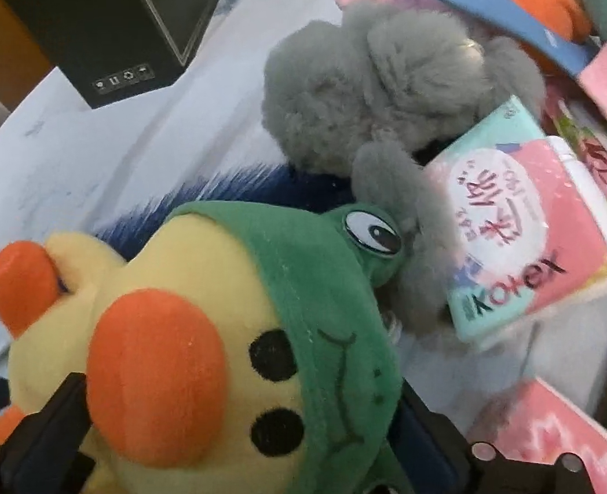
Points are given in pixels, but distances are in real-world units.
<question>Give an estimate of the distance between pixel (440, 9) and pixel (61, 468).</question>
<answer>It's about 22.3 centimetres.</answer>
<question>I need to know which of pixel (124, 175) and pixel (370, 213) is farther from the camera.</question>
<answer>The more distant is pixel (124, 175).</answer>
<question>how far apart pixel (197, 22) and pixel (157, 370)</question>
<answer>roughly 35.8 centimetres</answer>
